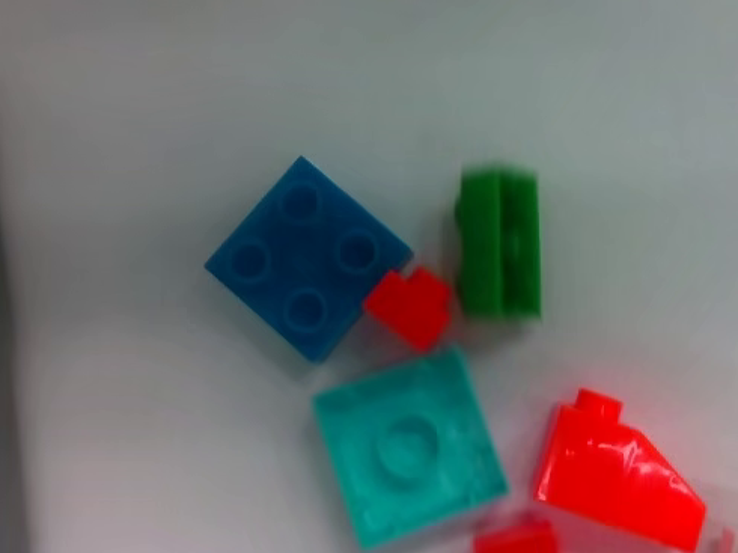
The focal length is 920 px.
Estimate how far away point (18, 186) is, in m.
0.202
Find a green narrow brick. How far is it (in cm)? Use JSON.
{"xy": [499, 243], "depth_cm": 18.2}
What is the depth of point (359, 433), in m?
0.184
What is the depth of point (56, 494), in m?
0.192
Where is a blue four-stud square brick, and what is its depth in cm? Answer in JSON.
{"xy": [304, 255], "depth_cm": 18.7}
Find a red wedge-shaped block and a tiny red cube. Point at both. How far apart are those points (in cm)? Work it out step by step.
Red wedge-shaped block: at (619, 479), depth ≈ 17.4 cm
Tiny red cube: at (413, 306), depth ≈ 18.2 cm
Difference in the image plane ≈ 5.0 cm
Depth difference = 18.2 - 17.4 = 0.8 cm
Total distance = √(difference in the image plane² + depth difference²) = √(5.0² + 0.8²) = 5.1 cm
